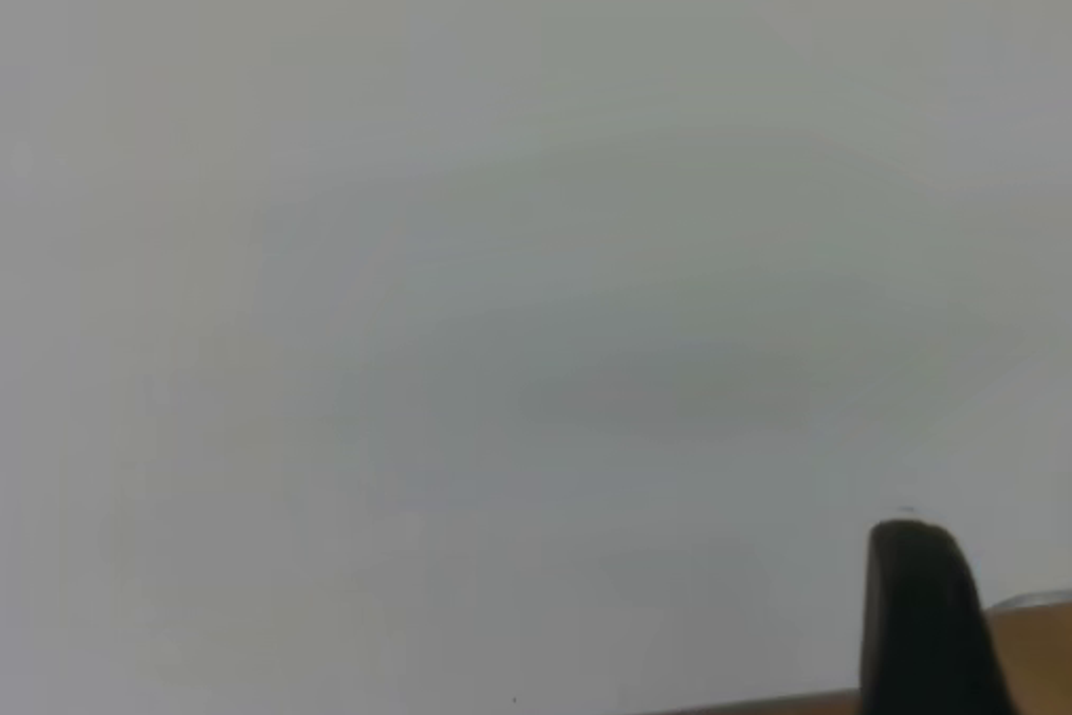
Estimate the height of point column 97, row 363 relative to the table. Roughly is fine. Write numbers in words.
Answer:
zero centimetres
